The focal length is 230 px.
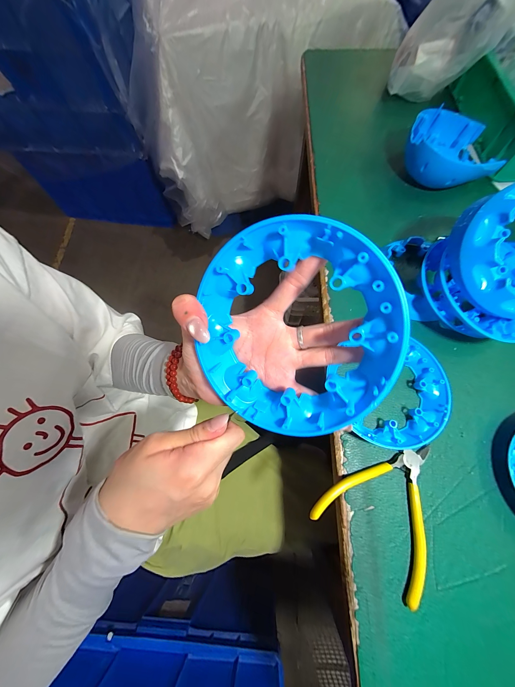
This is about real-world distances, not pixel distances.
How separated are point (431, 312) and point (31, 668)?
51.6cm

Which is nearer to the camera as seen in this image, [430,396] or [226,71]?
[430,396]

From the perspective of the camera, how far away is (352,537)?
24.0 cm

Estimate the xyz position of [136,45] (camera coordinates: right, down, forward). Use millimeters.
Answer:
(-399, -981, 768)

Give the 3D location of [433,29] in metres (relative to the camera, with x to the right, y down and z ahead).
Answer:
(0.321, -0.571, 0.424)

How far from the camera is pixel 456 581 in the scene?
0.23 meters

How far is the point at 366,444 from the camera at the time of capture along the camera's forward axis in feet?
0.89

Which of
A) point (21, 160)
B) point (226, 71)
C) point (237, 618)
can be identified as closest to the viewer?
point (237, 618)

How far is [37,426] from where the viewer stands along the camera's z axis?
20.2 centimetres

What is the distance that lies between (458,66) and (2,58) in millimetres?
1421

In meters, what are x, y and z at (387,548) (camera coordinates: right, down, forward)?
(0.132, 0.208, 0.237)

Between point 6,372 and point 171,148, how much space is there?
98.4cm

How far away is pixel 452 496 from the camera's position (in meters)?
0.25

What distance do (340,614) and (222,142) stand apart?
1776 mm

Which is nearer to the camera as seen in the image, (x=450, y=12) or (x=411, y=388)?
(x=411, y=388)

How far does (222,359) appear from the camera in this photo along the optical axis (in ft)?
0.60

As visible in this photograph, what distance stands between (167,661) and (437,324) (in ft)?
2.65

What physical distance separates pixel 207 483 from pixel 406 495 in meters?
0.23

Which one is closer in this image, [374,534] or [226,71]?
[374,534]

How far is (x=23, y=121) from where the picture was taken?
3.319ft

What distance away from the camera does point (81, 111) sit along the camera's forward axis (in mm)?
938

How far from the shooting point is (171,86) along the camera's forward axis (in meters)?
0.74

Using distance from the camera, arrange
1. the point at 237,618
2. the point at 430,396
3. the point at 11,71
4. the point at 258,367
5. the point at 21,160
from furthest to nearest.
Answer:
the point at 21,160 > the point at 11,71 > the point at 237,618 > the point at 430,396 > the point at 258,367
